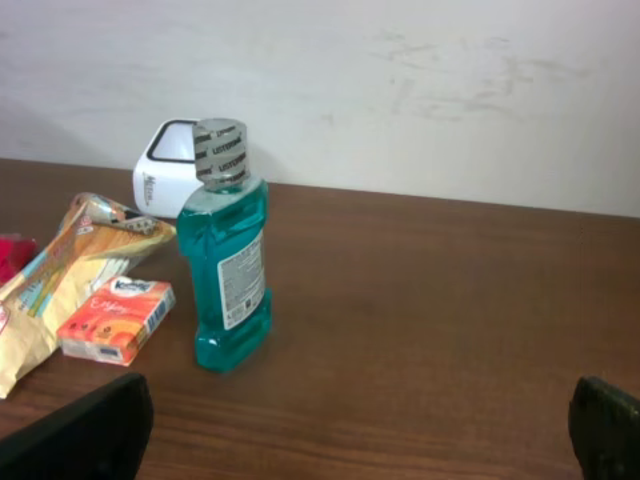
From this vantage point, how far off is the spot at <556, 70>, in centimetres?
50.6
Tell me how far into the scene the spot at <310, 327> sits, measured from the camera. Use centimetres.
37.1
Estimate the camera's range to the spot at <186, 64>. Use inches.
23.2
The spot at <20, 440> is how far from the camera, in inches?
2.7
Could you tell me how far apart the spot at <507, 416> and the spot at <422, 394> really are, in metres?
0.060
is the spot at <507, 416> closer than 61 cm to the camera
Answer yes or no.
yes
